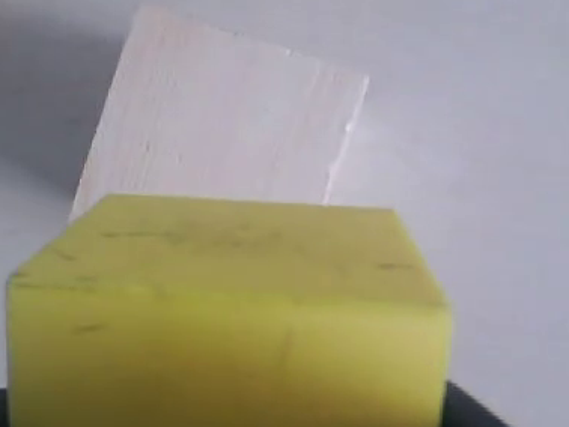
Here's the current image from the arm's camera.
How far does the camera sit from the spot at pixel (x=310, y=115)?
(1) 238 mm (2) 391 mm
1
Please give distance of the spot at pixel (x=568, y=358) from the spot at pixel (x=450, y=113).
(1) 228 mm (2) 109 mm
2
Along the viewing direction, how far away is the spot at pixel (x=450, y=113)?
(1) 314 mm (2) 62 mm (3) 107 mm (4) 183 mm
1
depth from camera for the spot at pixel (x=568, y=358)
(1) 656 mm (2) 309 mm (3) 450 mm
2
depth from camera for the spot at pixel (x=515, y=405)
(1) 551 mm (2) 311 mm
2
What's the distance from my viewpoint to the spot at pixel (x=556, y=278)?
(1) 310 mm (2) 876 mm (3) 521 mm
1
